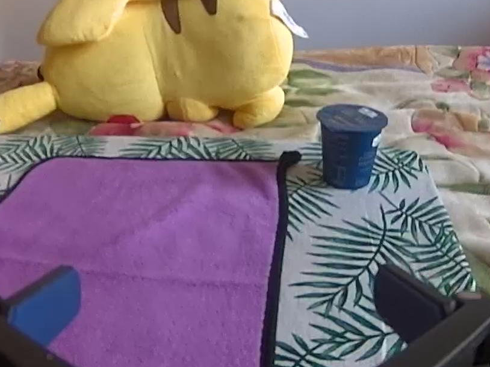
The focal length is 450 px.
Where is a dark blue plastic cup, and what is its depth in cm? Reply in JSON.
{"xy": [351, 129], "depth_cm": 39.3}
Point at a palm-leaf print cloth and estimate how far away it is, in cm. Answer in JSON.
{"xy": [328, 336], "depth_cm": 26.6}
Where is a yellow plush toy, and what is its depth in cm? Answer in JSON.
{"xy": [184, 45], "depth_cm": 60.5}
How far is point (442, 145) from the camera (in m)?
0.533
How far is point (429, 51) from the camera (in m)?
0.813
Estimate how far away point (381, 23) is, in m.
1.493
